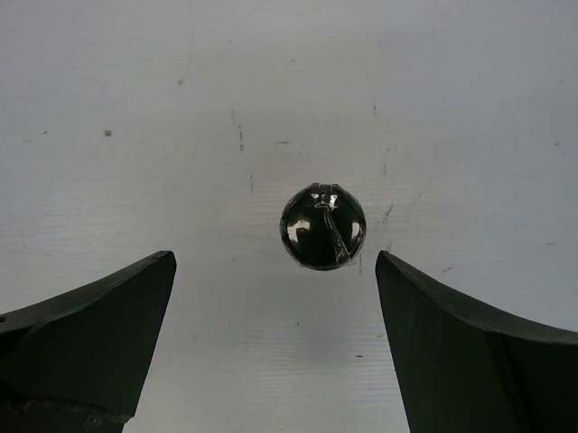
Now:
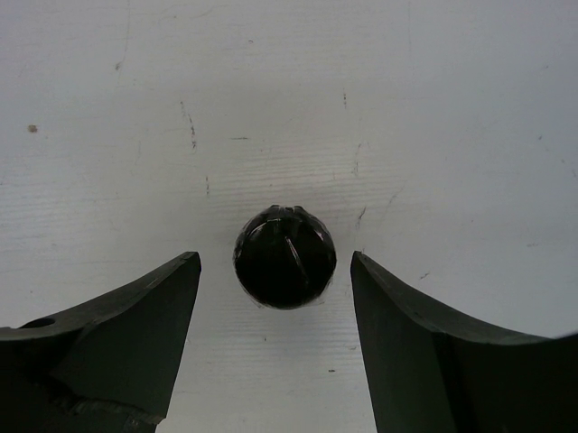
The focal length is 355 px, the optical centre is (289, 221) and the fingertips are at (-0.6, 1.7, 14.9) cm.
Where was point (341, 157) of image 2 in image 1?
[371, 160]
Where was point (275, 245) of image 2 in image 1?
[315, 216]
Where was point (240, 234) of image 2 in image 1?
[286, 206]
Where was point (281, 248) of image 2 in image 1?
[320, 219]
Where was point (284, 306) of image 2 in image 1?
[323, 265]
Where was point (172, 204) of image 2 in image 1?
[220, 198]
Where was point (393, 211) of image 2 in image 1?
[418, 209]
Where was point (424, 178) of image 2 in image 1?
[447, 179]
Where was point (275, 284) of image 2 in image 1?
[314, 247]
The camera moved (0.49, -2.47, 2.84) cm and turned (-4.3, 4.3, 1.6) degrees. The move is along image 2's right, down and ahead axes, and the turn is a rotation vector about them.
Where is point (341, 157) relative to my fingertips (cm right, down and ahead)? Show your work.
In image 1: (371, 160)
Lens distortion: small
Corrected for the turn = (371, 160) rotated by (4.3, -4.3, -1.6) degrees = (342, 131)
Parallax in y = 131 - 157 = -26 px
Pixels from centre = 131 - 221 = -90 px
Depth = (focal length * move down - pixels from centre * move ahead) / parallax = (355 * (-2.47) - (-90) * 2.84) / (-26) = (-876.85 - (-255.6)) / (-26) = -621.25 / (-26) = 23.9 cm
Right of the camera = (x - centre x) * depth / focal length = (341 - 289) * 23.9 / 355 = 3.5 cm
Down from the camera = (y - centre y) * depth / focal length = (157 - 221) * 23.9 / 355 = -4.3 cm
From the fingertips = (right, down, depth) - fingertips = (3.5, -4.3, 23.9) - (-0.6, 1.7, 14.9) = (4.1, -6.0, 9.0) cm
Between the fingers? no
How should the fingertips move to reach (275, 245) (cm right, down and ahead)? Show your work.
In image 1: (315, 216)
Lens distortion: small
Corrected for the turn = (315, 216) rotated by (4.3, -4.3, -1.6) degrees = (288, 189)
Parallax in y = 189 - 245 = -56 px
Pixels from centre = 189 - 221 = -32 px
Depth = (focal length * move down - pixels from centre * move ahead) / parallax = (355 * (-2.47) - (-32) * 2.84) / (-56) = (-876.85 - (-90.88)) / (-56) = -785.97 / (-56) = 14.0 cm
Right of the camera = (x - centre x) * depth / focal length = (275 - 289) * 14.0 / 355 = -0.6 cm
Down from the camera = (y - centre y) * depth / focal length = (245 - 221) * 14.0 / 355 = 0.9 cm
From the fingertips = (right, down, depth) - fingertips = (-0.6, 0.9, 14.0) - (-0.6, 1.7, 14.9) = (0.0, -0.8, -0.9) cm
Between the fingers? maybe
